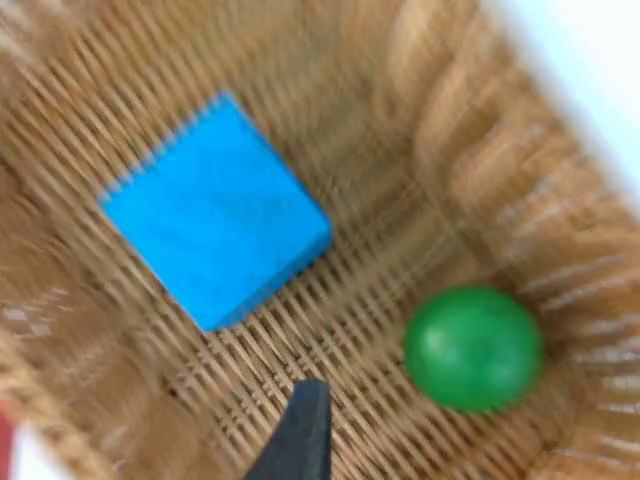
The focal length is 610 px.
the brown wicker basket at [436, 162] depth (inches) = 8.9
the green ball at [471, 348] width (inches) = 1.8
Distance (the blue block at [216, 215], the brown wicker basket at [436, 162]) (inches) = 3.5
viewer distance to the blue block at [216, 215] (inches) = 7.2
